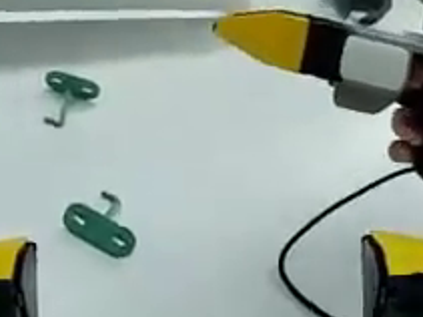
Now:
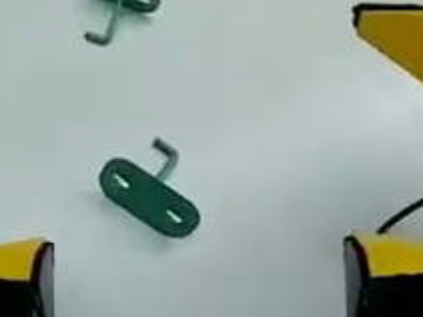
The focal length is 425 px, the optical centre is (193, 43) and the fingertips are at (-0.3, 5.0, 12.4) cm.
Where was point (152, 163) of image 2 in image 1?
[101, 207]
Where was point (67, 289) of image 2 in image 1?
[46, 297]
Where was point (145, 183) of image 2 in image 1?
[96, 220]
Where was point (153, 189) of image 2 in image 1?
[102, 224]
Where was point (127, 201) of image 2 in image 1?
[84, 233]
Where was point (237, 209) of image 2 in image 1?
[168, 236]
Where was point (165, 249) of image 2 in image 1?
[114, 268]
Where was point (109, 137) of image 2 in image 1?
[67, 190]
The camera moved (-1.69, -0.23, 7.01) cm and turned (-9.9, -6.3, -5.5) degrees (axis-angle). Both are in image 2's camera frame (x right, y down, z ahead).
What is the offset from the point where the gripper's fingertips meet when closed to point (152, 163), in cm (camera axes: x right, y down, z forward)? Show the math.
In image 1: (101, 207)
Lens distortion: too large to triangulate
Depth ≈ 19.2 cm
Right of the camera ≈ -1.9 cm
Down from the camera ≈ 5.6 cm
From the fingertips = (right, down, depth) − fingertips = (-1.9, 5.6, 19.2) − (-0.3, 5.0, 12.4) = (-1.6, 0.6, 6.8) cm
Is that point where the fingertips would close? no
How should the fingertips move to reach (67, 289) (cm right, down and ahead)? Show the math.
In image 1: (46, 297)
Lens distortion: too large to triangulate
Depth ≈ 13.3 cm
Right of the camera ≈ -4.7 cm
Down from the camera ≈ 9.1 cm
From the fingertips = (right, down, depth) − fingertips = (-4.7, 9.1, 13.3) − (-0.3, 5.0, 12.4) = (-4.4, 4.1, 0.9) cm
Is that point where the fingertips would close? no
